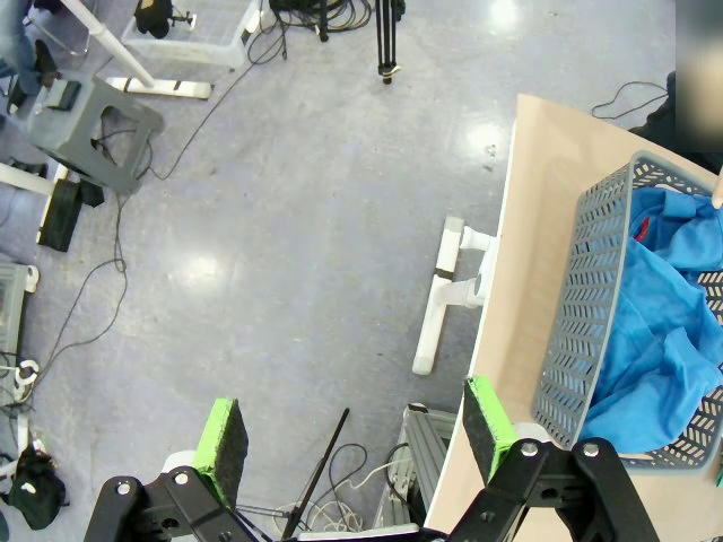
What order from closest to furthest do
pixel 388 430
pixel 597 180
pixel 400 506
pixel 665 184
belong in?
pixel 665 184 < pixel 597 180 < pixel 400 506 < pixel 388 430

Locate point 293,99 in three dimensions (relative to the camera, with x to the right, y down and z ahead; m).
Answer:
(-0.241, -0.622, 1.345)

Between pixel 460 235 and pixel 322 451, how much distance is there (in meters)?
0.86

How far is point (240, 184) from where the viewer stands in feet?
4.38

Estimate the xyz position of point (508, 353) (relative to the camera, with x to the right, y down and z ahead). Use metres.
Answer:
(0.165, 0.088, 0.432)

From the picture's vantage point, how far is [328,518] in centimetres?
128.2

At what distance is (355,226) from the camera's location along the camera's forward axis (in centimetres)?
132.0

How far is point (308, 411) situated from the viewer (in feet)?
4.27

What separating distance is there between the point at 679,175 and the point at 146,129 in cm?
151.9

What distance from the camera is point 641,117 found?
1.32 meters

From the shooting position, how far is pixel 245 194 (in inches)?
52.51

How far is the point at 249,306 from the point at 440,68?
1.08 meters

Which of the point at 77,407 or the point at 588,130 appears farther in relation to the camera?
the point at 77,407

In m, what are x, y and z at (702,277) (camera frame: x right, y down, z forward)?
(0.441, 0.002, 0.396)

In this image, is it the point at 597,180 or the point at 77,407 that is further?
the point at 77,407

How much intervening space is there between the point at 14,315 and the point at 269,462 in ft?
3.86

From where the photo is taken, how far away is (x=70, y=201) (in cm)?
128.9

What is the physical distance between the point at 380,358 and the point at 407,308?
0.18m

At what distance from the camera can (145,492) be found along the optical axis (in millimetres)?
86

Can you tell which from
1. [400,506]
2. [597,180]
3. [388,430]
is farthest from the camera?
[388,430]

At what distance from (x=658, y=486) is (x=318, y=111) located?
1.40 metres

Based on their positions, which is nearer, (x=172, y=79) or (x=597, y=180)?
(x=597, y=180)

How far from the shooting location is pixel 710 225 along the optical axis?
322 millimetres
